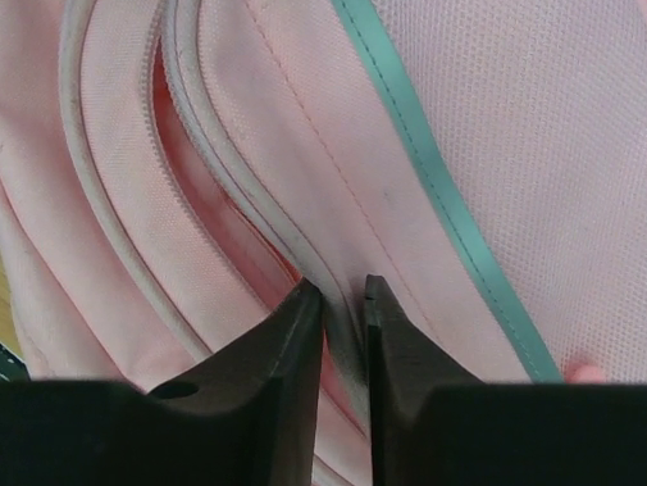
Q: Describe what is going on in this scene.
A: A close-up shows a pink fabric item, which looks like a bag, with pale piping and an open zipper. Two black gripper jaws reach in from the bottom, with their tips on either side of the piped edge by the opening. A sliver of a yellowish surface shows at the left edge.
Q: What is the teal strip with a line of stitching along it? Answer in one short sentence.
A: It is a fabric trim sewn onto the pink material.
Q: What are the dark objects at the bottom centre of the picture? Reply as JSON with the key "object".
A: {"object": "gripper jaws"}
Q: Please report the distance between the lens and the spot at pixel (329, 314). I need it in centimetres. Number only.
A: 14
